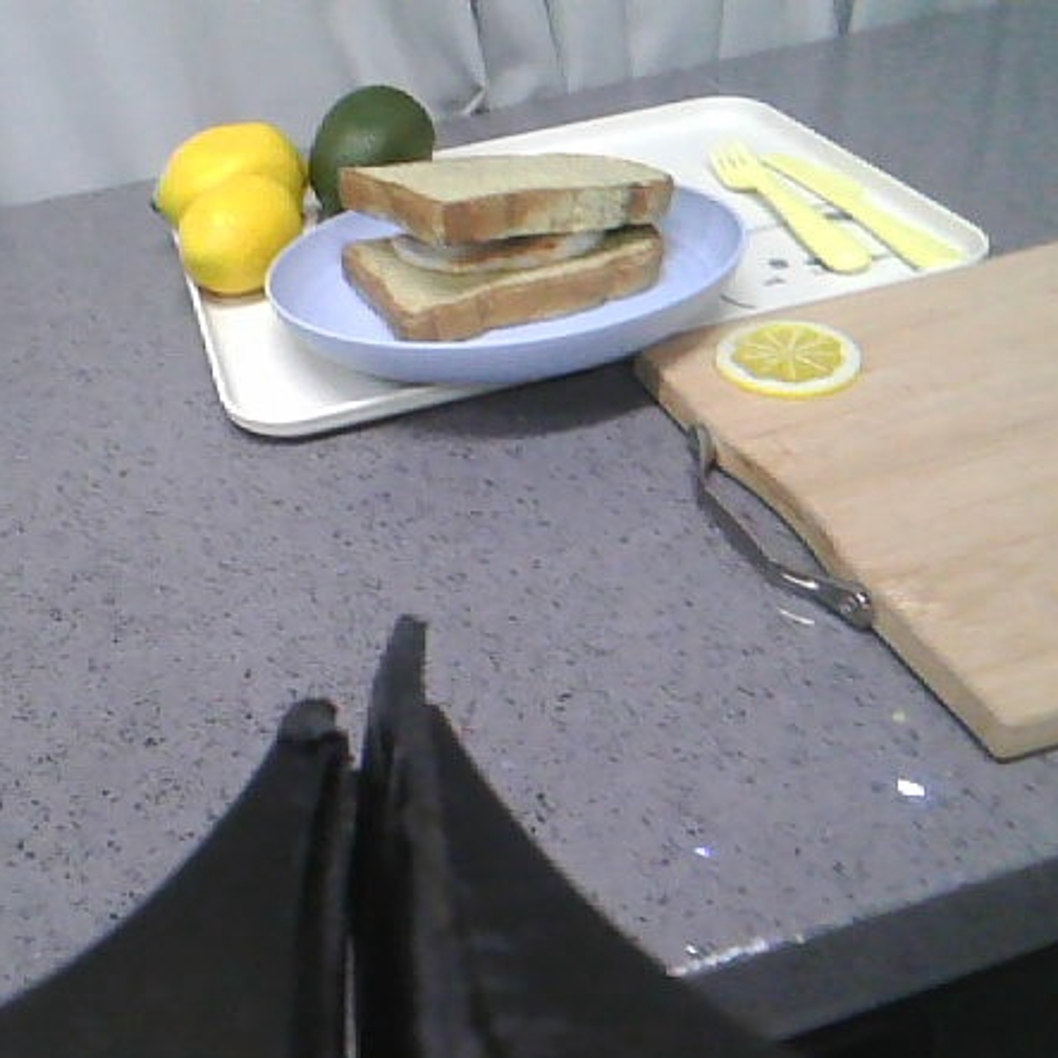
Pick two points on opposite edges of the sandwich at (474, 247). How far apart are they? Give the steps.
Real size ≈ 15.8 cm
Endpoints: (342, 253), (659, 241)
Size in the image = √((659 − 342)² + (253 − 241)²) = 317 px
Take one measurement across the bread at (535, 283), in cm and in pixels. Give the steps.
Real size ≈ 14.2 cm
Endpoints: (358, 292), (656, 278)
Size in the image = √((656 − 358)² + (292 − 278)²) = 298 px
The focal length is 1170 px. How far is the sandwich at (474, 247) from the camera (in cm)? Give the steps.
Distance = focal length × real size / size in the image = 1170 × 15.8 / 317 = 58.3 cm
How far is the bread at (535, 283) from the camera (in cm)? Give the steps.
Distance = focal length × real size / size in the image = 1170 × 14.2 / 298 = 55.8 cm
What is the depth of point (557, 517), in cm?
45.7
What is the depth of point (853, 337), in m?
0.504
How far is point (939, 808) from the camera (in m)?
0.333
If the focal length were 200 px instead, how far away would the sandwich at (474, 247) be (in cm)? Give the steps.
Distance = focal length × real size / size in the image = 200 × 15.8 / 317 = 10.0 cm
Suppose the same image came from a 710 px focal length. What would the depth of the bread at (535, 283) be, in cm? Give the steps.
Distance = focal length × real size / size in the image = 710 × 14.2 / 298 = 33.8 cm
